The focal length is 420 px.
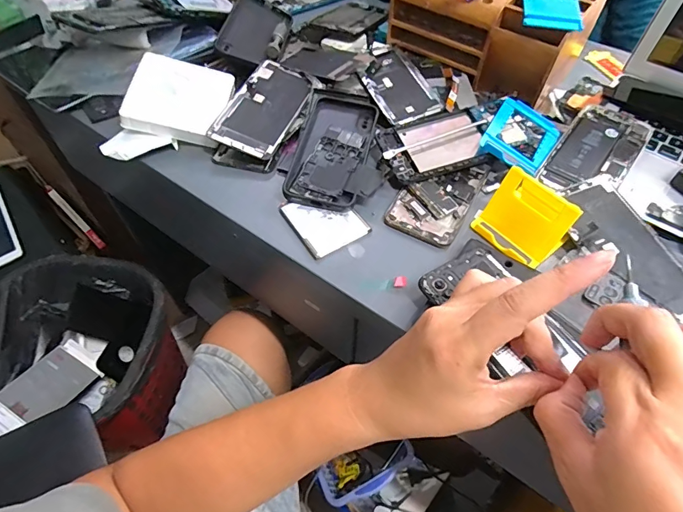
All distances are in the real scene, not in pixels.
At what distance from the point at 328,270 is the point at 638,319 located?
233mm

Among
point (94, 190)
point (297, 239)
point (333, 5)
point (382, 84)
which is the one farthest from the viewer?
point (94, 190)

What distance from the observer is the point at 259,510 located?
18.05 inches

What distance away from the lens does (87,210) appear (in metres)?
0.959

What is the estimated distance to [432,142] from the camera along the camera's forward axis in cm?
44.9

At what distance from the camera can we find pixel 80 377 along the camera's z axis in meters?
0.685

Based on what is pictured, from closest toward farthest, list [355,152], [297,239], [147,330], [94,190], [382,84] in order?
1. [297,239]
2. [355,152]
3. [382,84]
4. [147,330]
5. [94,190]

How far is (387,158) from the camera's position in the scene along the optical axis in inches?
17.08

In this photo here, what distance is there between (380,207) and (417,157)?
73 millimetres

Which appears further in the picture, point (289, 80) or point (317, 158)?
point (289, 80)

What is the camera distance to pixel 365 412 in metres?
0.291

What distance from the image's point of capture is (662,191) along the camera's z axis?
410 mm

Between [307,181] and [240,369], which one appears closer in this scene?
[307,181]

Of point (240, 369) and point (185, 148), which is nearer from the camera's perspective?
point (185, 148)

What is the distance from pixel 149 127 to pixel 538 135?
426 mm

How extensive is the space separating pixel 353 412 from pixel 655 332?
0.612 ft

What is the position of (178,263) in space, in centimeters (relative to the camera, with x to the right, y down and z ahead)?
(-40.8, 1.9, 104.8)

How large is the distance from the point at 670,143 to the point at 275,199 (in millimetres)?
432

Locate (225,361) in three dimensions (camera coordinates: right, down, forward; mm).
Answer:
(-147, 134, 532)

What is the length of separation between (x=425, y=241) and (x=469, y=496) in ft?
1.777

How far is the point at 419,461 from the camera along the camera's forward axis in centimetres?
74.1

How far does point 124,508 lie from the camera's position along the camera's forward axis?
327 mm

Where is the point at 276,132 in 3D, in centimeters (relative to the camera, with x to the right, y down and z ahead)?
(-7.1, -13.6, 46.1)
